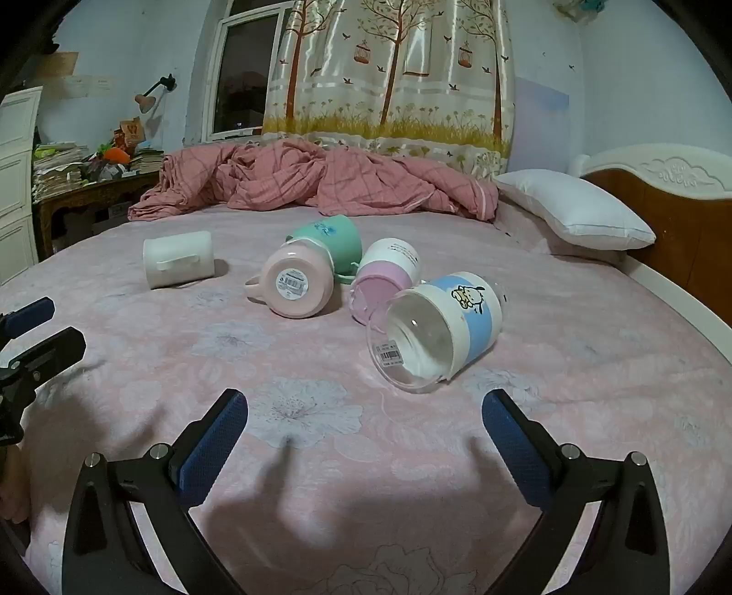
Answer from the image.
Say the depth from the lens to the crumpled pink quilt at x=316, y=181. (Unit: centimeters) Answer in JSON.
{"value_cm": 98.3}
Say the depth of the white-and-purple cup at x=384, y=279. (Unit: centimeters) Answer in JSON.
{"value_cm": 27.3}
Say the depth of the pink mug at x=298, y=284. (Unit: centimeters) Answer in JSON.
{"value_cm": 29.2}
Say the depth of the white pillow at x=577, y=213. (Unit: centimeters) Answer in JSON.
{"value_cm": 56.4}
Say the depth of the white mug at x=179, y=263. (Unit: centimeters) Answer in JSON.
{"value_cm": 32.7}
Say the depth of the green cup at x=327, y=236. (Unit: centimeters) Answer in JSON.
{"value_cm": 37.9}
